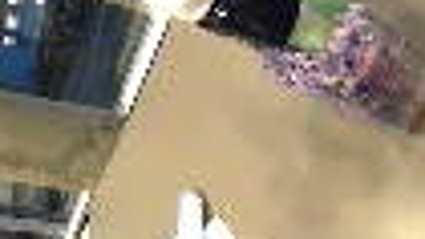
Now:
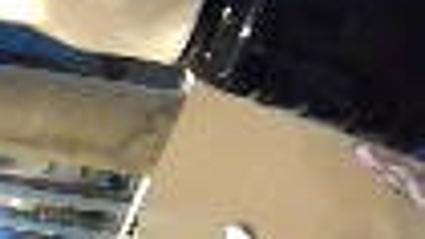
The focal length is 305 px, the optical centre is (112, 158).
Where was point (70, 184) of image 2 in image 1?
[5, 205]
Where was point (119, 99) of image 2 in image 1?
[60, 117]
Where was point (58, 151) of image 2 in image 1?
[2, 166]
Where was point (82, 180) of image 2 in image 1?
[16, 202]
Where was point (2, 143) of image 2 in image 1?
out of view
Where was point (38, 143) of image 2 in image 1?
out of view
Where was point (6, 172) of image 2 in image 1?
out of view
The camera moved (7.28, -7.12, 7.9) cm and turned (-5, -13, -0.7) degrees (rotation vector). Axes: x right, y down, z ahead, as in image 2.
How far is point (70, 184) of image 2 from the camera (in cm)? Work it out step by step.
Same point in image 1: (5, 205)
Lens distortion: small
Corrected for the turn = (5, 205) rotated by (5, 13, 0.7) degrees = (78, 175)
Shift in y = 175 - 184 = -9 px, too small to triangulate
Estimated depth ~ 365.4 cm
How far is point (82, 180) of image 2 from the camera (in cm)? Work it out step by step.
Same point in image 1: (16, 202)
Lens distortion: small
Corrected for the turn = (16, 202) rotated by (5, 13, 0.7) degrees = (88, 173)
Shift in y = 173 - 180 = -7 px, too small to triangulate
Estimated depth ~ 363.5 cm
